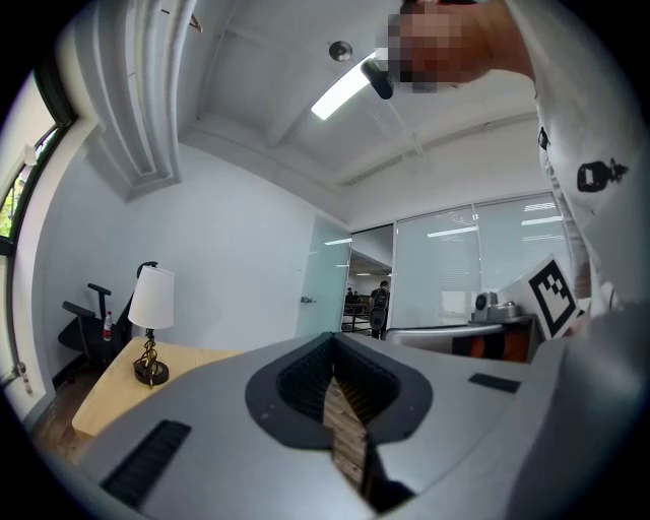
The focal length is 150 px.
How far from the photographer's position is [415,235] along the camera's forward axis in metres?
1.91

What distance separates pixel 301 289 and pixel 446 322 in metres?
1.88

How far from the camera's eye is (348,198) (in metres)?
3.07

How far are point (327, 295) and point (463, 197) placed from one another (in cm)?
238.2

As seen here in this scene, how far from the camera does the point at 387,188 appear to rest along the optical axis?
7.939ft

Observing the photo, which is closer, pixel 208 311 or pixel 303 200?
pixel 208 311

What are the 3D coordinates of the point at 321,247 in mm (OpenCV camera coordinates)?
(-96, -188, 2412)

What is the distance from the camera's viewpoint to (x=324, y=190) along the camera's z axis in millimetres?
2774

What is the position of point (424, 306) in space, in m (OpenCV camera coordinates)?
(1.164, 0.570, 1.630)

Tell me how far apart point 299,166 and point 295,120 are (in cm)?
78.9

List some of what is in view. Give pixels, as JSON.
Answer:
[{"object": "table", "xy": [108, 390]}]

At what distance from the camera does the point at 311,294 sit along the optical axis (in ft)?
7.30

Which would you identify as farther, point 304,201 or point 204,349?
point 304,201

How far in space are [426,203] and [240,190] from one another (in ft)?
8.17

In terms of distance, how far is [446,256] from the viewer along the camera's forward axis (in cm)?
155.7

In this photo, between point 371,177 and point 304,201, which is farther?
point 371,177

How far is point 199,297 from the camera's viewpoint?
4.344 ft

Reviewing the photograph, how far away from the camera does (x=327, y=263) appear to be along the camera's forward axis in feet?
8.08
